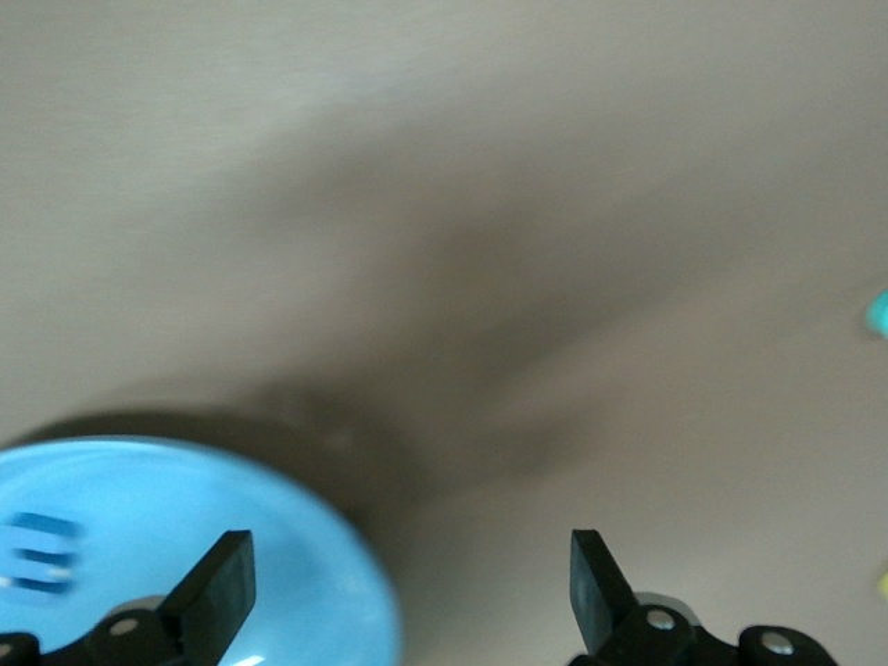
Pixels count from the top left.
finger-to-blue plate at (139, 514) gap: 0.119 m
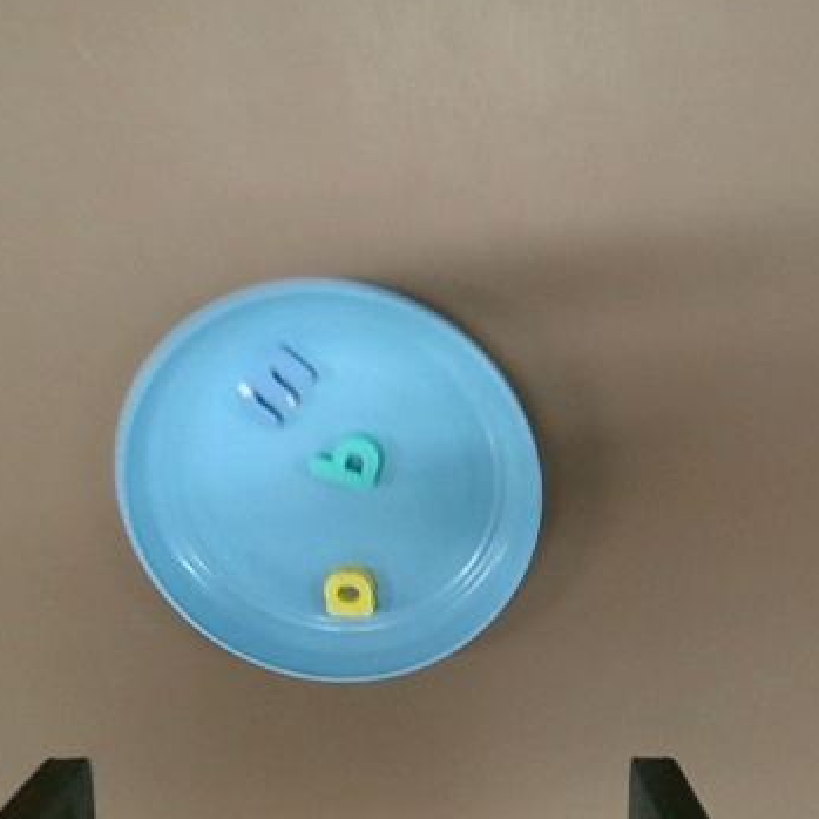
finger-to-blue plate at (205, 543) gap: 0.301 m
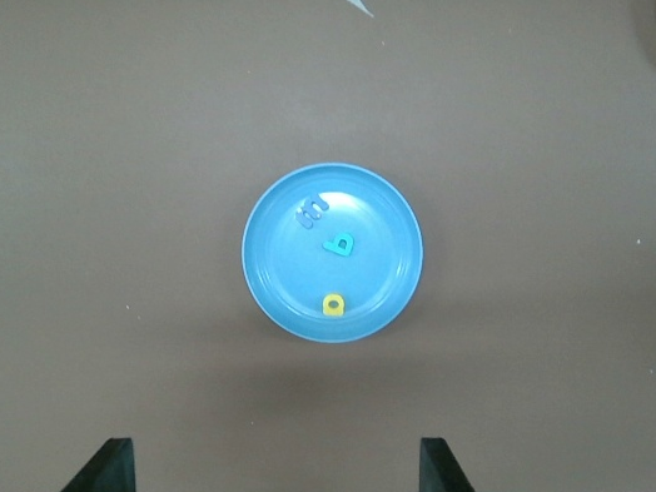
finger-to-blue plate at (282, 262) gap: 0.391 m
